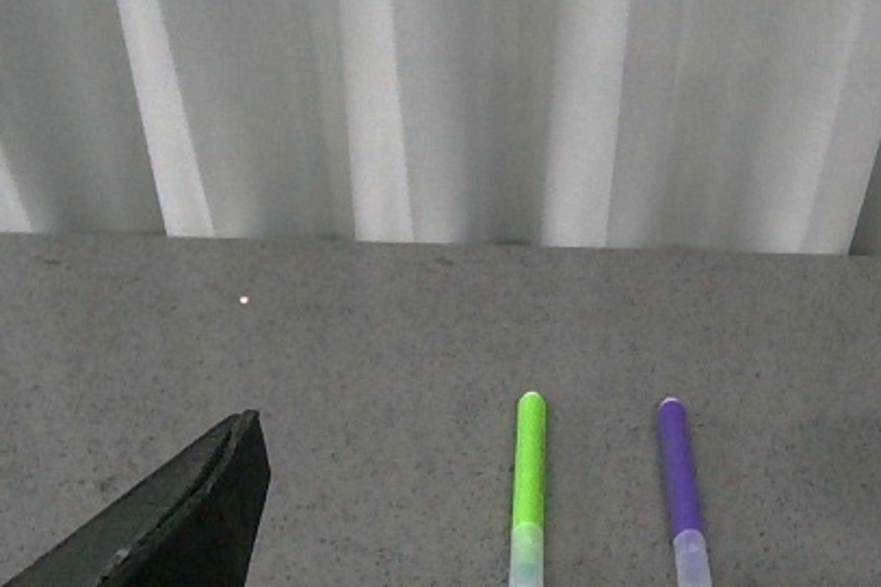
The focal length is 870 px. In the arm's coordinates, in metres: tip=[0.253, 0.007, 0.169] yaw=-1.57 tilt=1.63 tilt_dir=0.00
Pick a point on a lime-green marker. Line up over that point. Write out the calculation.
Lime-green marker: pixel (529, 494)
Where the gripper would land: below the picture
Error right in the picture ≈ -0.001 m
Error up in the picture ≈ 0.257 m
Picture right, in the arm's axes = (cos(yaw), sin(yaw)) = (cos(-1.57), sin(-1.57)) = (0.001, -1.000)
Picture up, in the arm's axes = (-sin(yaw), cos(yaw)) = (1.000, 0.001)
Move = error right × picture right + error up × picture up = -0.001 × (0.001, -1.000) + 0.257 × (1.000, 0.001) = (0.257, 0.001) m
Goal = tip + move = (0.253, 0.007) + (0.257, 0.001) = (0.510, 0.008) m
Length of the move = √(0.257² + 0.001²) = 0.257 m
Lined up before moving (within 0.02 m)? 0.257 ≥ 0.02, so no
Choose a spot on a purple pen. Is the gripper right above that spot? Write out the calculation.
Purple pen: pixel (680, 503)
Where the gripper would land: below the picture
Error right in the picture ≈ 0.076 m
Error up in the picture ≈ 0.255 m
Picture right, in the arm's axes = (cos(yaw), sin(yaw)) = (cos(-1.57), sin(-1.57)) = (0.001, -1.000)
Picture up, in the arm's axes = (-sin(yaw), cos(yaw)) = (1.000, 0.001)
Move = error right × picture right + error up × picture up = 0.076 × (0.001, -1.000) + 0.255 × (1.000, 0.001) = (0.255, -0.076) m
Goal = tip + move = (0.253, 0.007) + (0.255, -0.076) = (0.508, -0.069) m
Length of the move = √(0.255² + (-0.076)²) = 0.266 m
Lined up (within 0.02 m)? 0.266 ≥ 0.02, so no
